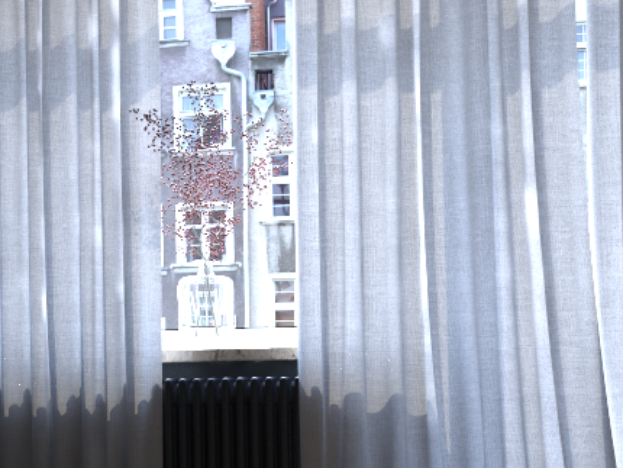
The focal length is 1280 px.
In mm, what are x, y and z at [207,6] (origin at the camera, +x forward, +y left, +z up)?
(4509, 342, 763)

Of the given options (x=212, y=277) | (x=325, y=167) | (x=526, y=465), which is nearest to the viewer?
(x=526, y=465)

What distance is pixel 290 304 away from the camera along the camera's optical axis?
14.2 feet

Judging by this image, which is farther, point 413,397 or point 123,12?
point 123,12

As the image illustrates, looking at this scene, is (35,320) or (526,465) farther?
(35,320)

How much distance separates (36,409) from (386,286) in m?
1.15

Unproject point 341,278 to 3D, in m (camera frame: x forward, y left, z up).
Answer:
(3.84, -0.09, -0.13)

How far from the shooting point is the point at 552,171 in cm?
369

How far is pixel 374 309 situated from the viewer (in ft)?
12.5

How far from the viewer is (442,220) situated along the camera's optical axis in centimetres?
377

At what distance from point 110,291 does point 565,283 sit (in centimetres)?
139

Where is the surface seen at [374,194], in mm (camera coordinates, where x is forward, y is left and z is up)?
(3848, -189, 115)

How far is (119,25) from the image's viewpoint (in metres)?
4.11

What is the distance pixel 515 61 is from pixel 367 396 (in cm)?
107

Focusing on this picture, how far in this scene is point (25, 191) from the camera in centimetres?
419

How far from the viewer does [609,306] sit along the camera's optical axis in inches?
144

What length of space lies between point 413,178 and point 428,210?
105mm

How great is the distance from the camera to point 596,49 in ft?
12.3

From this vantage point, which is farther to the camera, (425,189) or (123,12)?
(123,12)

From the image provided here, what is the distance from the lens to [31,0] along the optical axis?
4.19 metres

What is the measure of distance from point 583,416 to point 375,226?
2.73ft

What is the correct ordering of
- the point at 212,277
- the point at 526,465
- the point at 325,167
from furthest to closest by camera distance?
the point at 212,277 → the point at 325,167 → the point at 526,465

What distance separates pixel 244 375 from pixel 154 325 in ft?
1.07
